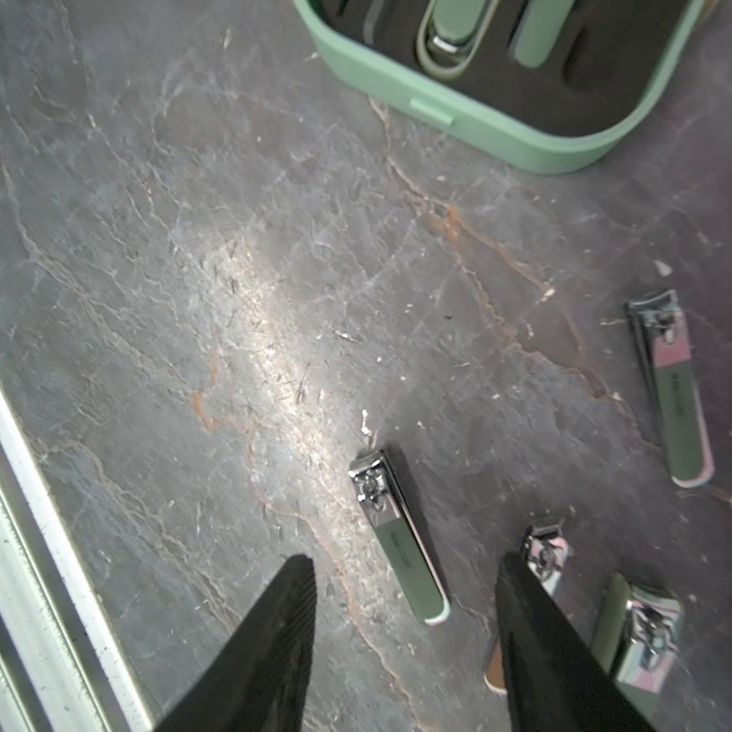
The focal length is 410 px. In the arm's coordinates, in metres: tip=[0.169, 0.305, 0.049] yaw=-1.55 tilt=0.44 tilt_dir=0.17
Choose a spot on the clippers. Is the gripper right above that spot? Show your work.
Clippers: pixel (398, 535)
Going straight down, the gripper lands at: (416, 528)
Offset right in the picture ≈ -0.005 m
Offset up in the picture ≈ -0.002 m
Picture right, in the arm's axes = (cos(yaw), sin(yaw)) = (cos(-1.55), sin(-1.55)) = (0.021, -1.000)
Picture up, in the arm's axes = (-sin(yaw), cos(yaw)) = (1.000, 0.021)
Move = offset right × picture right + offset up × picture up = -0.005 × (0.021, -1.000) + (-0.002) × (1.000, 0.021) = (-0.002, 0.005) m
New position = tip + move = (0.169, 0.305) + (-0.002, 0.005) = (0.167, 0.310) m
Length of the move = √((-0.002)² + 0.005²) = 0.005 m
Lined up (within 0.02 m)? 0.005 < 0.02, so yes
